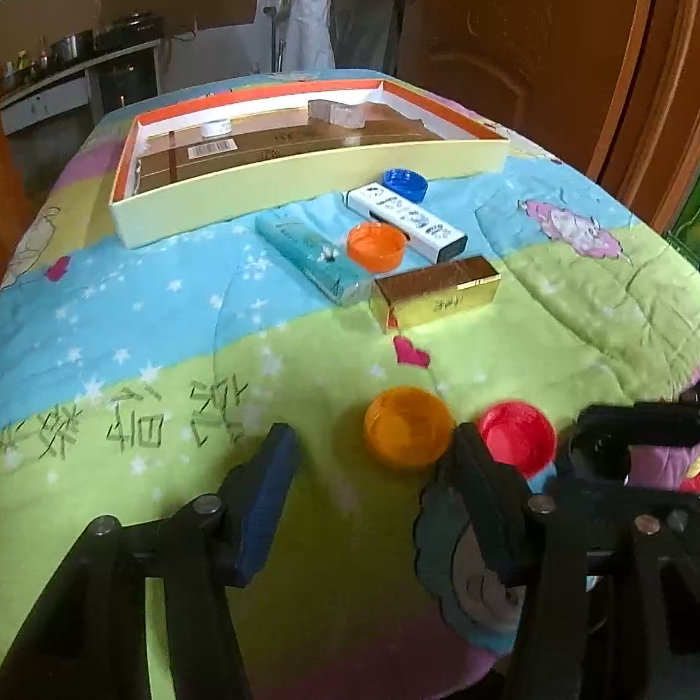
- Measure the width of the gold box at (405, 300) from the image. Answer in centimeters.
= 2.3
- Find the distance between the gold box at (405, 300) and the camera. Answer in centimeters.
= 15.5
